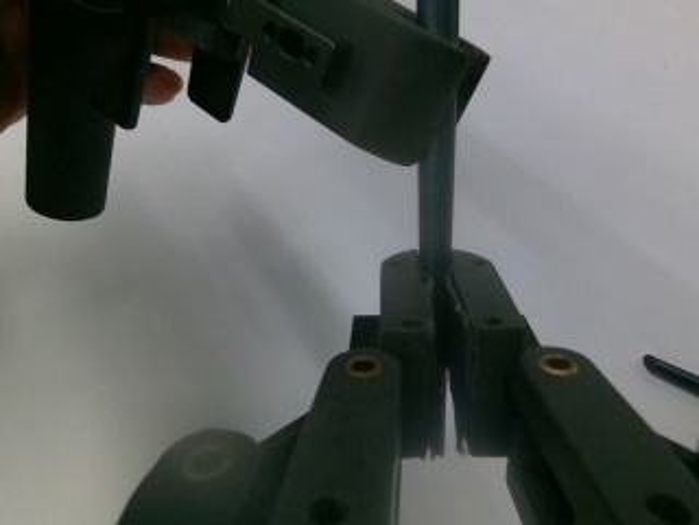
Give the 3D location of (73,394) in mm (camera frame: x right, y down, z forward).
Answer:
(-123, 59, 223)

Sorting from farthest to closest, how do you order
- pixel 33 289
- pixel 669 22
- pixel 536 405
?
pixel 669 22 → pixel 33 289 → pixel 536 405

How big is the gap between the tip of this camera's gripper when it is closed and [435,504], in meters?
0.10

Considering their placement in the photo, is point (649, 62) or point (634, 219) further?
point (649, 62)

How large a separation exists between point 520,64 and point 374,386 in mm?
303

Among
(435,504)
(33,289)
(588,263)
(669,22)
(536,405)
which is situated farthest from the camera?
(669,22)

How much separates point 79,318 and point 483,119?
0.24m

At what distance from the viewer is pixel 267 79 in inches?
3.90

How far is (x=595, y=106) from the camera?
0.881 ft

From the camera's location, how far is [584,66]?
0.958ft

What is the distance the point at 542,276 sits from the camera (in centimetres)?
20.9

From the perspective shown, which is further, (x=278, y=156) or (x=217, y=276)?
(x=278, y=156)

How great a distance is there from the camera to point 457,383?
0.273ft

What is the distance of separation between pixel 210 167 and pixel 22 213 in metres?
0.12

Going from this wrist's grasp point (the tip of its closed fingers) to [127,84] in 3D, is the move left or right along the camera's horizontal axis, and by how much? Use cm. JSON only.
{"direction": "left", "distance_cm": 7.6}

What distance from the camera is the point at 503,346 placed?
7.4 cm

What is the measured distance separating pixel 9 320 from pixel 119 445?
0.11 m

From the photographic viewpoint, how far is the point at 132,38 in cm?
12.2

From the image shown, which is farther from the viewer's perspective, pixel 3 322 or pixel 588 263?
pixel 3 322

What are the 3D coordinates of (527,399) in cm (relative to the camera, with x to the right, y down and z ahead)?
(2.5, 1.9, 6.5)

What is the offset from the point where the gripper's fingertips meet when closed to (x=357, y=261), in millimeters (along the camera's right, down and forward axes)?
(-15, -7, 124)

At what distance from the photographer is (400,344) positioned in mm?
77

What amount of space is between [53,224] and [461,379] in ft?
0.96

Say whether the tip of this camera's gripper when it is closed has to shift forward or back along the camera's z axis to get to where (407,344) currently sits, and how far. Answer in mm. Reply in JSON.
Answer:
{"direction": "back", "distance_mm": 35}

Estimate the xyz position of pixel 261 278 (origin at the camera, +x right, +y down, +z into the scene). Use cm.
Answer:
(-4.3, 0.8, 24.0)

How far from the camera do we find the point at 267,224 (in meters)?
0.26

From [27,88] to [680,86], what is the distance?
0.33m
